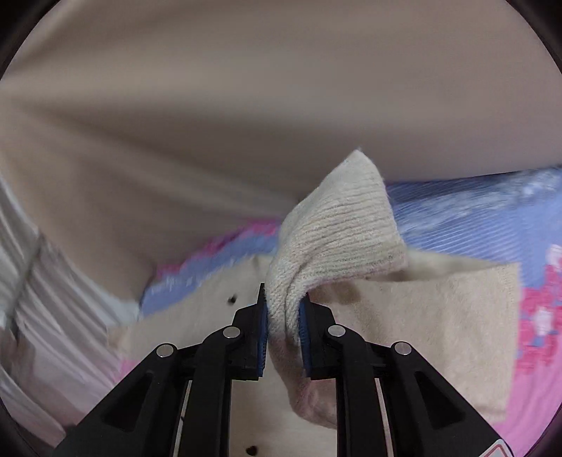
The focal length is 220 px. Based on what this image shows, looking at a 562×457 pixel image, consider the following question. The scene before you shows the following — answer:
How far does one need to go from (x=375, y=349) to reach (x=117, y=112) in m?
0.351

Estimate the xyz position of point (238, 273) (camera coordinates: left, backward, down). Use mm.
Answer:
(82, -397, 69)

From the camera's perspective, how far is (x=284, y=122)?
0.201 metres

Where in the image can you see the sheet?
[474,214]

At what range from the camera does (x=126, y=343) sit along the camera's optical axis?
0.520 m

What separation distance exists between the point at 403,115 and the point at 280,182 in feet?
0.728

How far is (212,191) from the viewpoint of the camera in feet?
1.290

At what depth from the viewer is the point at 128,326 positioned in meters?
0.564

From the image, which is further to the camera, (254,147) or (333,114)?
(254,147)

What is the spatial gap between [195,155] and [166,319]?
40.4 centimetres

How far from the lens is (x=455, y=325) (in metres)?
0.159

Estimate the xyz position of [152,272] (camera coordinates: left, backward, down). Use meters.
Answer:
(0.462, -0.672, 0.129)

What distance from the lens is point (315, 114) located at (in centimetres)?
18.0

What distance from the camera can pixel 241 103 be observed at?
18.2 cm

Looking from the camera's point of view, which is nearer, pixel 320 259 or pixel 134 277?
pixel 320 259

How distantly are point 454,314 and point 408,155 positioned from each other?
0.189 meters

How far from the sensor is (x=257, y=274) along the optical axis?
1.210 feet

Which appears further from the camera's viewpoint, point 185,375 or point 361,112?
point 361,112
